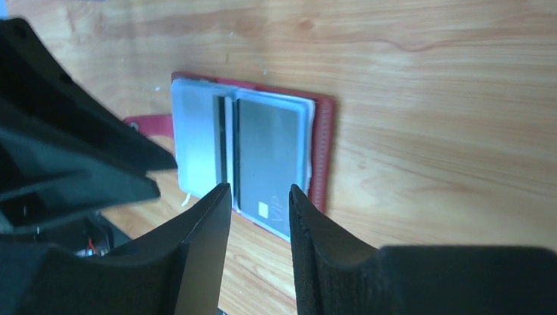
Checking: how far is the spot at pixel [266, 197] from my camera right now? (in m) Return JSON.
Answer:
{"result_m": 0.221}
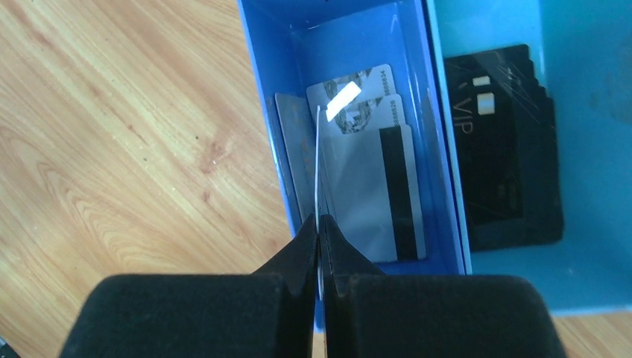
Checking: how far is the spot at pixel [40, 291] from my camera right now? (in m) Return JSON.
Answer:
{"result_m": 0.281}
